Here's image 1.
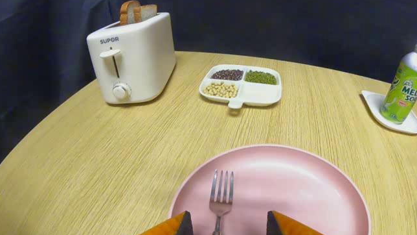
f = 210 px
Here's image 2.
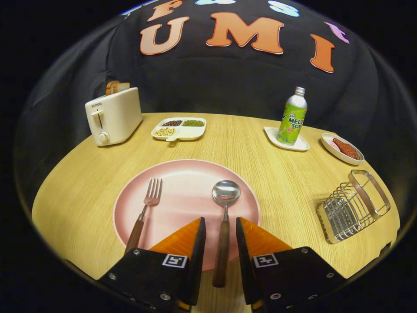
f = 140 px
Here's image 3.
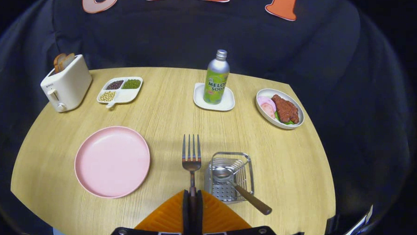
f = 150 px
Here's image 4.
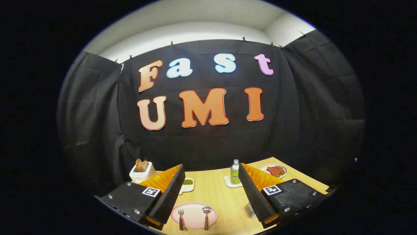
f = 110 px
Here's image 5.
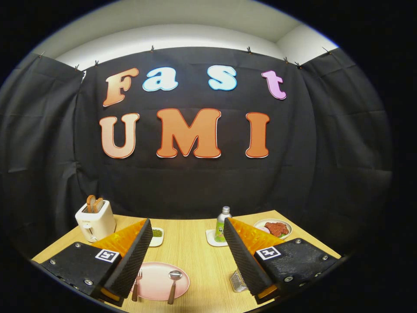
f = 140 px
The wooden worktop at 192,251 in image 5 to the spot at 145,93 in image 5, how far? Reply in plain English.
Looks like 92.2 cm.
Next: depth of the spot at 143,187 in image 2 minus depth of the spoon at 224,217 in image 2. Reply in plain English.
4.8 cm farther.
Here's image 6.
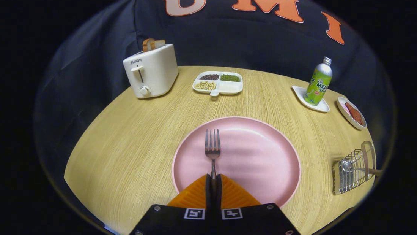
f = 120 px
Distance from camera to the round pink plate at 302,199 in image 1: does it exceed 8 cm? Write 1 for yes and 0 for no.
1
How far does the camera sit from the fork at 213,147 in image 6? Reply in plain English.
The camera is 20.3 cm from the fork at 213,147 in image 6.
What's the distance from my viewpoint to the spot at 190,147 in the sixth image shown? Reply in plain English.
About 20.7 cm.
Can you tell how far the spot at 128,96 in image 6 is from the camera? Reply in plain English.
About 39.7 cm from the camera.
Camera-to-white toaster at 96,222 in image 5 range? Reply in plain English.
Around 34.1 cm.
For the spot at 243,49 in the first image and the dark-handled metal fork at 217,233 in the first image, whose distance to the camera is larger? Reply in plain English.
The spot at 243,49 in the first image, by depth.
